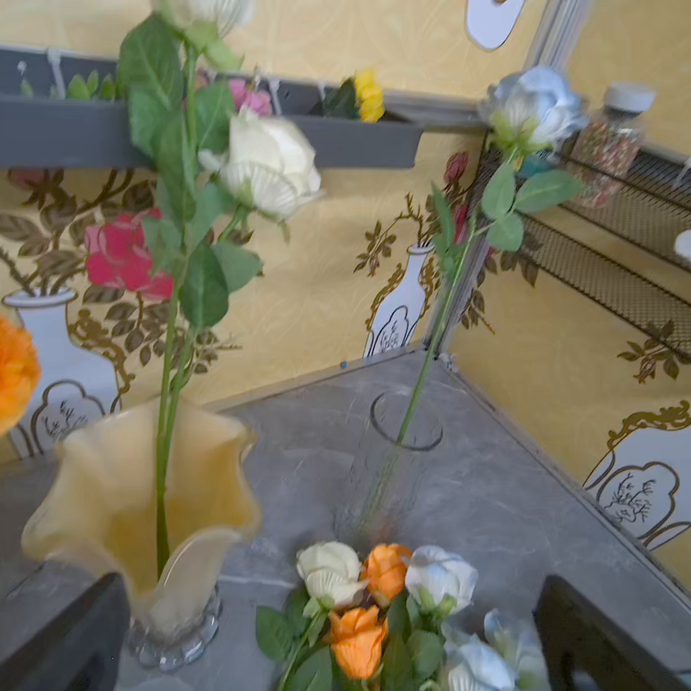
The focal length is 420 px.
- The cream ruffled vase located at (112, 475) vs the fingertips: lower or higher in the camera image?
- Higher.
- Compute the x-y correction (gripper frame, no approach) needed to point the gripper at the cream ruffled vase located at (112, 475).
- Left 16.1 centimeters, down 12.7 centimeters.
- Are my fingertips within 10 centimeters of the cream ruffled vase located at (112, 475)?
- Nope.
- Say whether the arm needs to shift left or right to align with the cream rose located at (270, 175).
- Left.
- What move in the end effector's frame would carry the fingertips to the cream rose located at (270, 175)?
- Left 3.5 centimeters, up 6.8 centimeters, forward 22.5 centimeters.
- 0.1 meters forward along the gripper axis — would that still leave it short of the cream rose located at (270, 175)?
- Yep.
